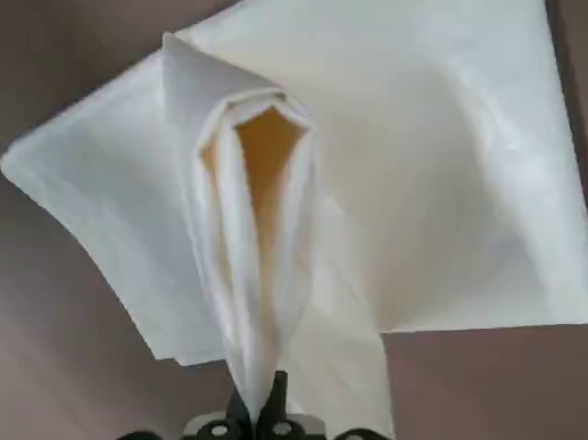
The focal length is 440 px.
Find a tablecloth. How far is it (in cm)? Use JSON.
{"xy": [436, 188], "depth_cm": 26.6}
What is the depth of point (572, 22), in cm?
21.1
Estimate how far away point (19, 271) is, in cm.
43.9
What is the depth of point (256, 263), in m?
0.135
